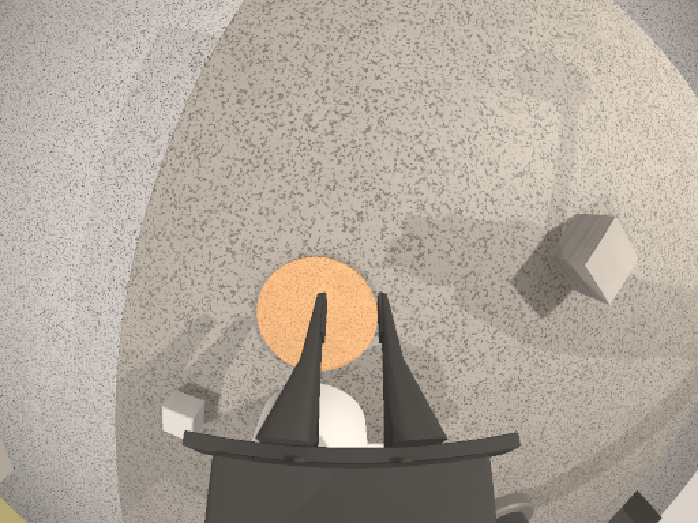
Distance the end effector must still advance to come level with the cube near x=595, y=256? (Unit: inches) 1.4
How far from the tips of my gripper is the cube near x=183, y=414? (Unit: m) 0.182
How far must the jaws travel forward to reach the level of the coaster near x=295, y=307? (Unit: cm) 3.9
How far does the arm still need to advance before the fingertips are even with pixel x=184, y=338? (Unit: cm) 2.1
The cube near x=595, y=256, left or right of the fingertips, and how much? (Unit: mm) right: 169
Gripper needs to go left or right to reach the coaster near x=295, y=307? left
